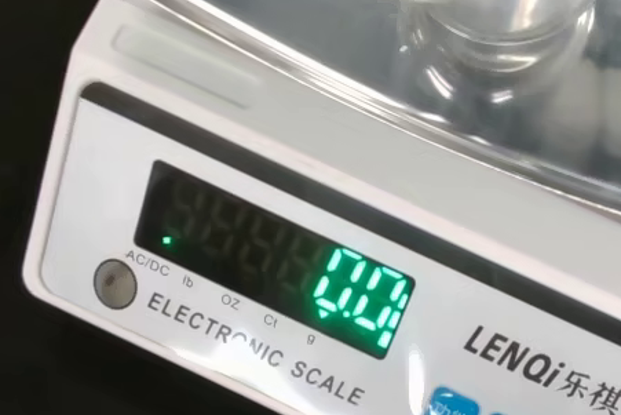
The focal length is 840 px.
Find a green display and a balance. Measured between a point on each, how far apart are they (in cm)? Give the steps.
Green display: pixel (328, 287), depth ≈ 22.5 cm
Balance: pixel (478, 229), depth ≈ 21.3 cm
Offset in the image plane ≈ 4.2 cm
Depth offset = 22.5 − 21.3 = 1.2 cm
Distance = √(offset in the image plane² + depth offset²) = √(4.2² + 1.2²) = 4.4 cm
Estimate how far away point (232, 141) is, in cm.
21.9
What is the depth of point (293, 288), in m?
0.227
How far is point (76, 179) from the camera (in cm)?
23.1
